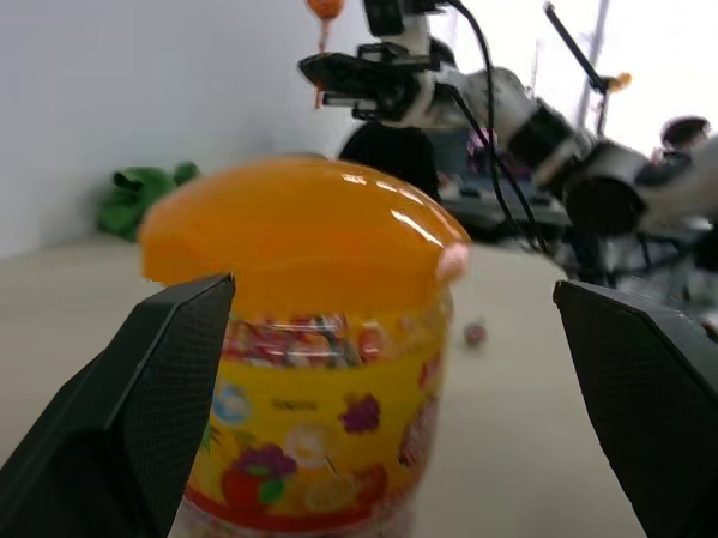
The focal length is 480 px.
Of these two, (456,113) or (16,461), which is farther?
(456,113)

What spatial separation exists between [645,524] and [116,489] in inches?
2.97

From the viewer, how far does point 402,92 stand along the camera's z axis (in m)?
0.411

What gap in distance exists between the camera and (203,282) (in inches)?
3.68

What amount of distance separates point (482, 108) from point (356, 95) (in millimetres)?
118

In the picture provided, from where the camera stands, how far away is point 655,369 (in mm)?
67

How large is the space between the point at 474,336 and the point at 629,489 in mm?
446

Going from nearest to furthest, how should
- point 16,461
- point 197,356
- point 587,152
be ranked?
1. point 16,461
2. point 197,356
3. point 587,152

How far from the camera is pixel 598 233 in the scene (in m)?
0.424

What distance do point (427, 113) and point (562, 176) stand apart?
13.8 cm

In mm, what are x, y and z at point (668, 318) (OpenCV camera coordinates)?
(47, 8, 71)

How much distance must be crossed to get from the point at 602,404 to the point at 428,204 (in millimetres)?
97

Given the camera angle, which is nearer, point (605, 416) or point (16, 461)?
point (16, 461)

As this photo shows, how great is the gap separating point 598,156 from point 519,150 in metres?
0.068

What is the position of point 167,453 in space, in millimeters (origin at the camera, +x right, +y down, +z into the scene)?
(-28, 27, 68)

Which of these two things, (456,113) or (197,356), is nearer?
(197,356)

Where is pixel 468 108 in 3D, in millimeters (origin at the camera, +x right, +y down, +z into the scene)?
(101, -149, 435)

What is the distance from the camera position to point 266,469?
16.1 centimetres

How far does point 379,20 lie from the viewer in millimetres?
406

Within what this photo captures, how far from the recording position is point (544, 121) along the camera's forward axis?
0.425 meters

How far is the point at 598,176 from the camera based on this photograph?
403 millimetres

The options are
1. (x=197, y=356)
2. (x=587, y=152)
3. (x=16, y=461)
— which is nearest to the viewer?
(x=16, y=461)

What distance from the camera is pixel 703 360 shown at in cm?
6.3
